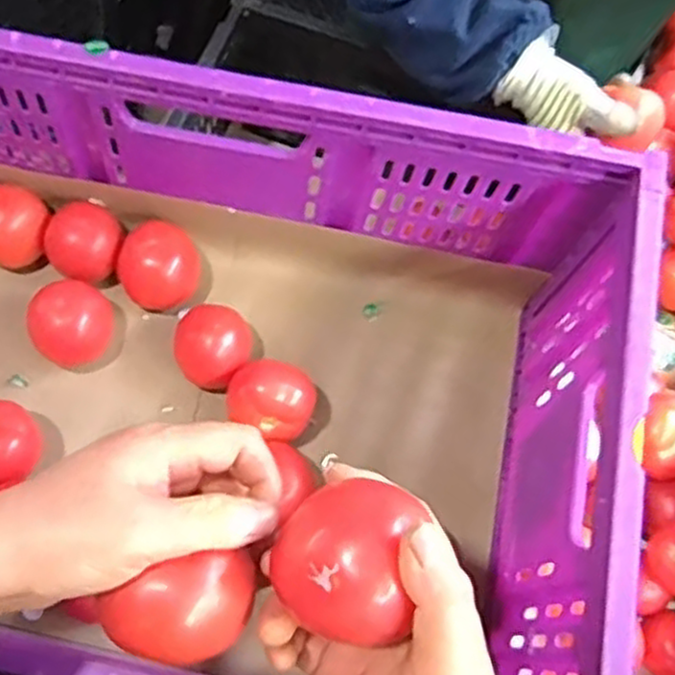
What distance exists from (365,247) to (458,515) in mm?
254

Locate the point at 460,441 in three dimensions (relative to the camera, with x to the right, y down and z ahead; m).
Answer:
(0.101, 0.092, 0.662)

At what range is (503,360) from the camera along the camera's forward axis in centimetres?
69.2

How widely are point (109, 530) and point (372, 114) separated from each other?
345 millimetres

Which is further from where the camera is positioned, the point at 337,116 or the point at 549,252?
the point at 549,252

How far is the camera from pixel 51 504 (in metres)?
0.277

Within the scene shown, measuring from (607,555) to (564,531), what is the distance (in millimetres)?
72

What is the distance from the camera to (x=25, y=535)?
0.884ft

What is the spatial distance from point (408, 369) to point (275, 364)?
12.7 centimetres

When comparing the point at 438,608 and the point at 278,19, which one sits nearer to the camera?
the point at 438,608

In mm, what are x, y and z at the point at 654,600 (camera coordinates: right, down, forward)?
(265, 227, 668)

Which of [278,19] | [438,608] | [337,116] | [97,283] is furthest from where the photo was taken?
[278,19]

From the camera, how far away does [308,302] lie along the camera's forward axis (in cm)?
70.1

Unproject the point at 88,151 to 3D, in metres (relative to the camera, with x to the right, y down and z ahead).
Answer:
(-0.200, -0.146, 0.602)

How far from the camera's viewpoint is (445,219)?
0.607 meters

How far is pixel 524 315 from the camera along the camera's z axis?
698mm

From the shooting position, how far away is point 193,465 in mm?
310

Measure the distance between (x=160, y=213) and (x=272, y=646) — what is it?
0.462 meters

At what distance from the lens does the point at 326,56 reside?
883 mm

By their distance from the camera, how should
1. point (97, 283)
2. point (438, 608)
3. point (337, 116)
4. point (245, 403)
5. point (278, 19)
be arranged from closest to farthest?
1. point (438, 608)
2. point (337, 116)
3. point (245, 403)
4. point (97, 283)
5. point (278, 19)

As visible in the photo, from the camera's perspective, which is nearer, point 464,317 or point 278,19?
point 464,317

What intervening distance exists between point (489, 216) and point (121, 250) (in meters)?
0.300

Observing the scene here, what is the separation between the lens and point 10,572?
0.267m
